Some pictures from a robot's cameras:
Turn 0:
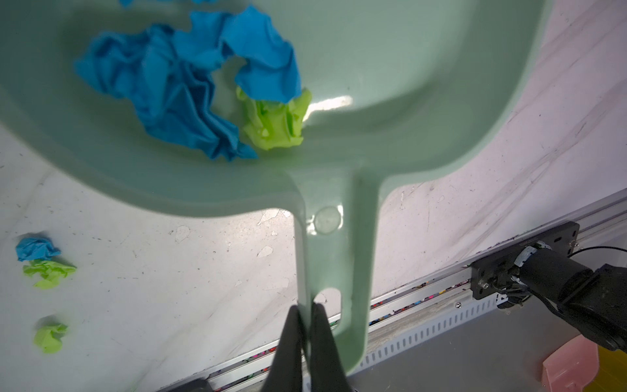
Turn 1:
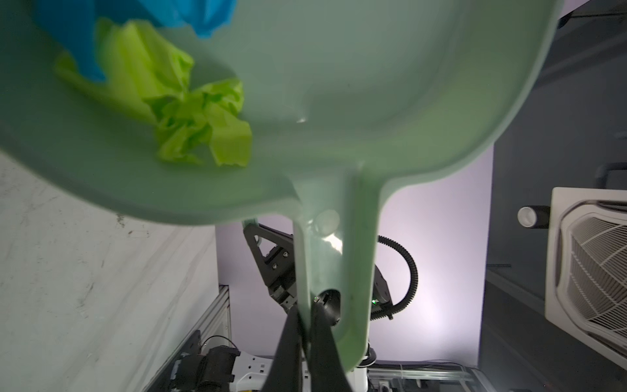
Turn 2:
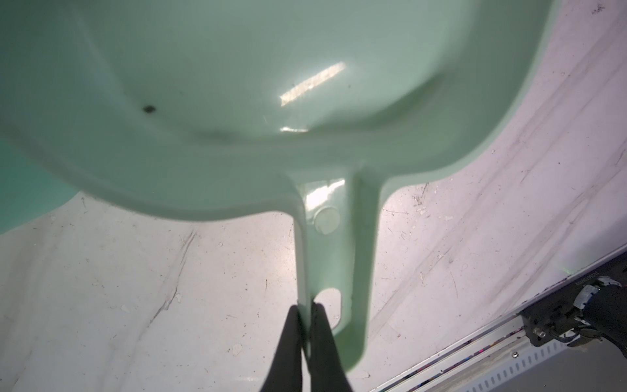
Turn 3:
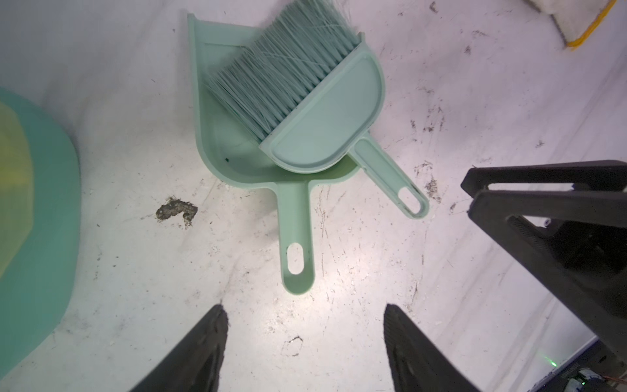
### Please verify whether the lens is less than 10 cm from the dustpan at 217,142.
no

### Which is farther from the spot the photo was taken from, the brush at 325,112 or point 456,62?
point 456,62

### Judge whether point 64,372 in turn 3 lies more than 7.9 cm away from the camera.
yes

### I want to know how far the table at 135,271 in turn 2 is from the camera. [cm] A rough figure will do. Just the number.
23

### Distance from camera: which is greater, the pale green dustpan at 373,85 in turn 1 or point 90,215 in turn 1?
point 90,215 in turn 1

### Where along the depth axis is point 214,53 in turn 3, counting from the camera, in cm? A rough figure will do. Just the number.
18

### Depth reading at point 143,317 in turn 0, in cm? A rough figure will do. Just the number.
23

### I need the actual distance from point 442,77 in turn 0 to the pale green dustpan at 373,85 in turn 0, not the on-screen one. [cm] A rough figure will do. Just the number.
3

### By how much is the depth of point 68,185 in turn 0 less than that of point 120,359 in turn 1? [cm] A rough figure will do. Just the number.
21

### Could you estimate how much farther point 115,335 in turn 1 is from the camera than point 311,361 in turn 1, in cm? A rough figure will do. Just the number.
31

